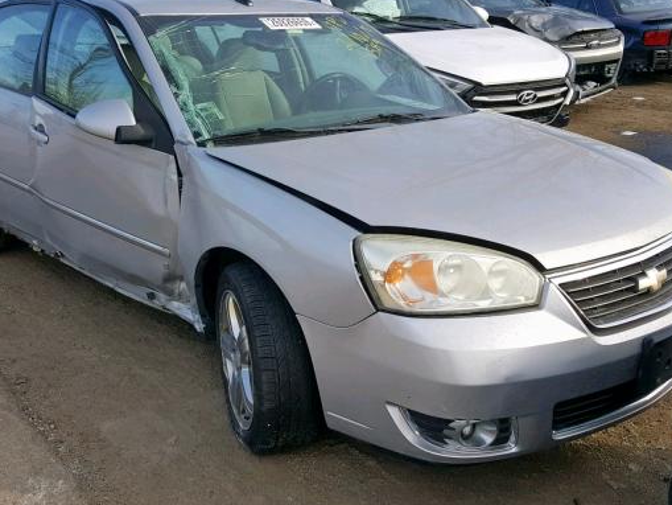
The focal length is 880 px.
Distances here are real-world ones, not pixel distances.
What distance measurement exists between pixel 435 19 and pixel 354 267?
6.27 metres

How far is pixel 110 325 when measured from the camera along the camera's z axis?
4450 mm

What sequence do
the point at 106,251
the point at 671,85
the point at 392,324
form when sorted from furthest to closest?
the point at 671,85
the point at 106,251
the point at 392,324

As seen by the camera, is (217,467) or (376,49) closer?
(217,467)

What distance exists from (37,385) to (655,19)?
10.1m

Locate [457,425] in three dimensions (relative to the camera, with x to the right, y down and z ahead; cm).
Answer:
(37, 53, 272)

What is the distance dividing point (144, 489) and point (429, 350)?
1.18m

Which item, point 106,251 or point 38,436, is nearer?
point 38,436

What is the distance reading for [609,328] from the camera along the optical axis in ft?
9.05

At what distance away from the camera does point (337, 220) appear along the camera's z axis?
112 inches

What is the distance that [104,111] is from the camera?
141 inches

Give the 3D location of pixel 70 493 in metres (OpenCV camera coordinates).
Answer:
(-0.92, 0.83, 3.05)

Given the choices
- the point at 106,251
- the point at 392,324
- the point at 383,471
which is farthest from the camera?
the point at 106,251

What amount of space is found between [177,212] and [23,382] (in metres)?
1.10

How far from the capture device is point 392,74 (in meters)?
4.27

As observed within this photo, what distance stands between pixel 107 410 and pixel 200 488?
2.37ft

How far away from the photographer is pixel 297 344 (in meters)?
2.98

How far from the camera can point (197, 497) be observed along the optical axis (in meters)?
3.02

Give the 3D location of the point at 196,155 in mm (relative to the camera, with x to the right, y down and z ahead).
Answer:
(-543, -376, 3413)

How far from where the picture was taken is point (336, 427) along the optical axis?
2.94 m

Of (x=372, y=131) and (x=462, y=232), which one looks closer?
(x=462, y=232)

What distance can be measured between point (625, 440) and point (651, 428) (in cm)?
15

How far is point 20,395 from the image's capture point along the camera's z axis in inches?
147
